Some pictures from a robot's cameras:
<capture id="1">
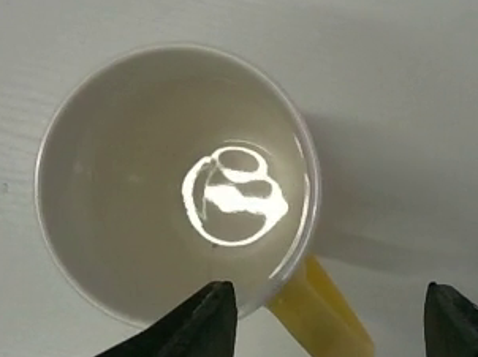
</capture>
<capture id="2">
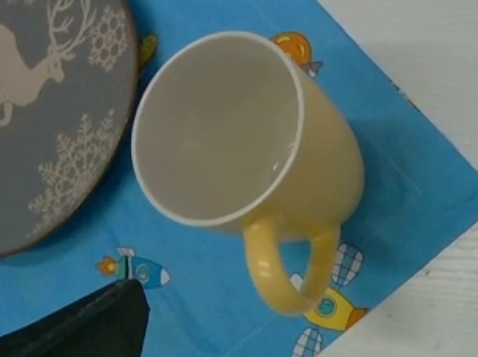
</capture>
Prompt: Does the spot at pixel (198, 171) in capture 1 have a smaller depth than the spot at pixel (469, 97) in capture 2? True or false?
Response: True.

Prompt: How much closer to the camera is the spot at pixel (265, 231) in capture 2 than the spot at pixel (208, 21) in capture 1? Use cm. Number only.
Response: 4.1

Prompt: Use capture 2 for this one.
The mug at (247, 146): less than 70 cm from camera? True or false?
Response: True.

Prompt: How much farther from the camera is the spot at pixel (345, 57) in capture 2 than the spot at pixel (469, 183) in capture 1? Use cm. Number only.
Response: 8.2

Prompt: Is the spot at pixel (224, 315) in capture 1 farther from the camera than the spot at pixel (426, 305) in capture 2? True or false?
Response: False.

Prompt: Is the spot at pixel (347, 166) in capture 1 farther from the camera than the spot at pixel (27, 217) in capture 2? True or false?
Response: False.

